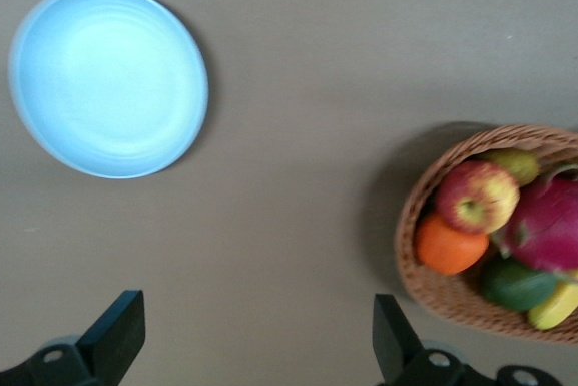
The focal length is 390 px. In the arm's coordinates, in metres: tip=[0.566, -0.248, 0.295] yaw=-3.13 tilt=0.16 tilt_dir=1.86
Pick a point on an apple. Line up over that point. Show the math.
Apple: pixel (476, 198)
Where the gripper would land: (263, 160)
Gap right in the image ~ 0.201 m
Gap up in the image ~ -0.018 m
Image right, in the arm's axes = (cos(yaw), sin(yaw)) = (cos(-3.13), sin(-3.13)) = (-1.000, -0.012)
Image up, in the arm's axes = (-sin(yaw), cos(yaw)) = (0.012, -1.000)
Move = gap right * image right + gap up * image up = 0.201 * (-1.000, -0.012) + (-0.018) * (0.012, -1.000) = (-0.201, 0.016) m
Goal = tip + move = (0.566, -0.248) + (-0.201, 0.016) = (0.365, -0.232) m
Length of the move = sqrt((-0.201)**2 + 0.016**2) = 0.202 m
Lined up before moving (within 0.02 m)? 0.202 >= 0.02, so no
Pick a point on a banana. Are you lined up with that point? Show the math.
Banana: pixel (566, 301)
Where the gripper would land: (263, 160)
Gap right in the image ~ 0.345 m
Gap up in the image ~ -0.162 m
Image right, in the arm's axes = (cos(yaw), sin(yaw)) = (cos(-3.13), sin(-3.13)) = (-1.000, -0.012)
Image up, in the arm's axes = (-sin(yaw), cos(yaw)) = (0.012, -1.000)
Move = gap right * image right + gap up * image up = 0.345 * (-1.000, -0.012) + (-0.162) * (0.012, -1.000) = (-0.347, 0.158) m
Goal = tip + move = (0.566, -0.248) + (-0.347, 0.158) = (0.219, -0.090) m
Length of the move = sqrt((-0.347)**2 + 0.158**2) = 0.381 m
Lined up (within 0.02 m)? 0.381 >= 0.02, so no
